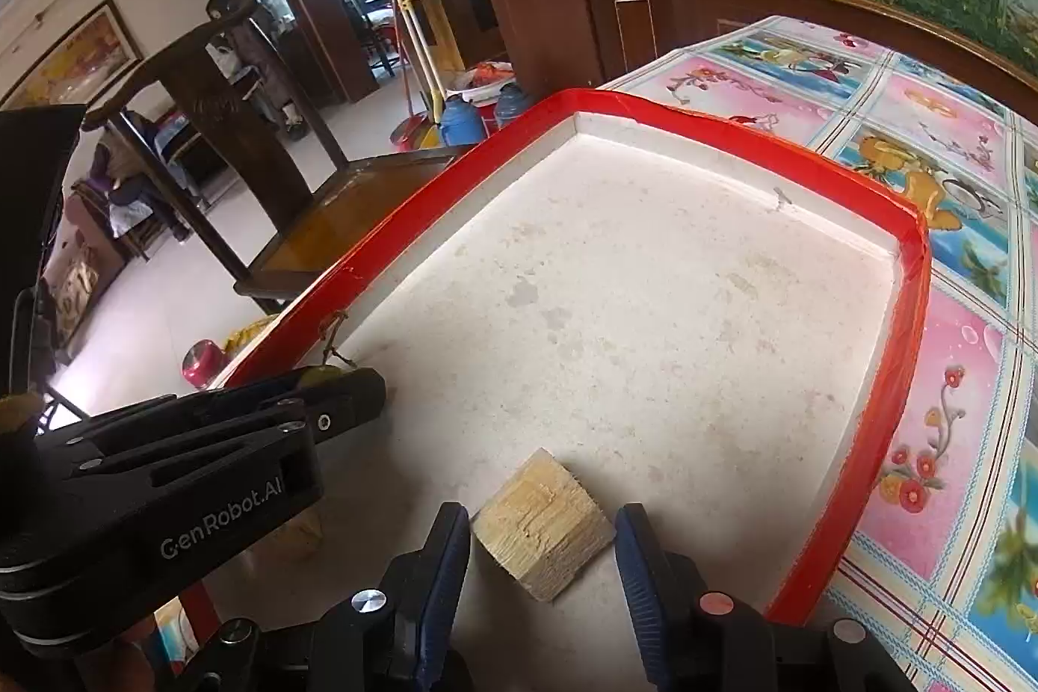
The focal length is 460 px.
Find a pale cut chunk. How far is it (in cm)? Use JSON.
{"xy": [545, 533], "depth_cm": 10.8}
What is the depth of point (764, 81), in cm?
25.5
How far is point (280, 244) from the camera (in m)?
0.783
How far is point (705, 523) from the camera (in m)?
0.122
